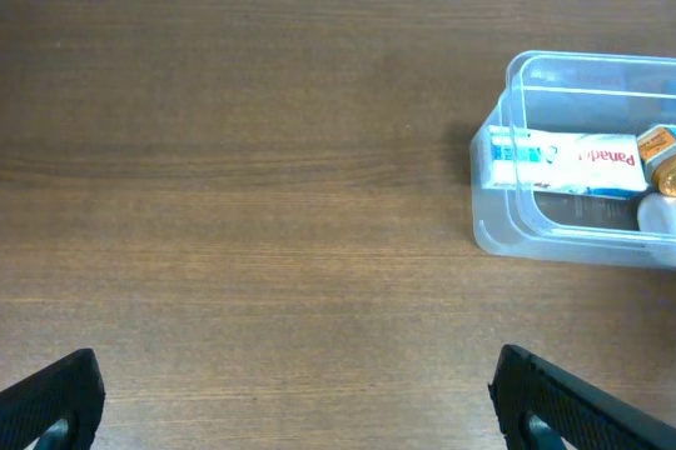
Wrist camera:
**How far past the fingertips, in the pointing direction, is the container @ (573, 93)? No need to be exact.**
Approximately 0.25 metres.

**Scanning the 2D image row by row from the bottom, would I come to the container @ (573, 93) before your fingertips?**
No.

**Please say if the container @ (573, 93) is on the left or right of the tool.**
Right.

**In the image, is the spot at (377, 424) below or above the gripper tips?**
Below.

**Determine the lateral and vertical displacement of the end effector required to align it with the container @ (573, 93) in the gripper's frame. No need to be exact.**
0.21 metres to the right, 0.03 metres up.

